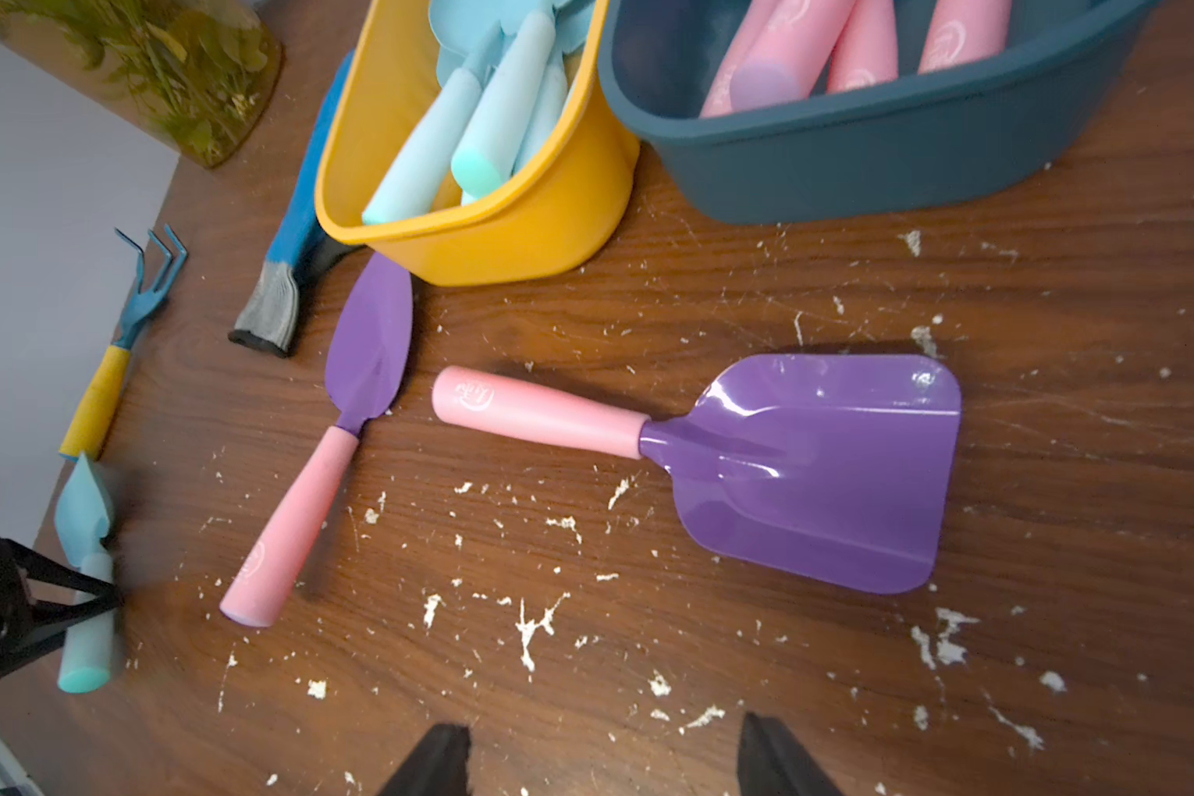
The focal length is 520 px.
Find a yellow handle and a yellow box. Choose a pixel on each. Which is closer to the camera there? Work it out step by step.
Yellow handle: pixel (101, 400), depth ≈ 49.2 cm
Yellow box: pixel (527, 231), depth ≈ 22.6 cm
Comparison: 22.6 < 49.2
Closer: yellow box
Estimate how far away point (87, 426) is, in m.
0.483
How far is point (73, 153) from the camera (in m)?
0.555
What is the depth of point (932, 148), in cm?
15.9
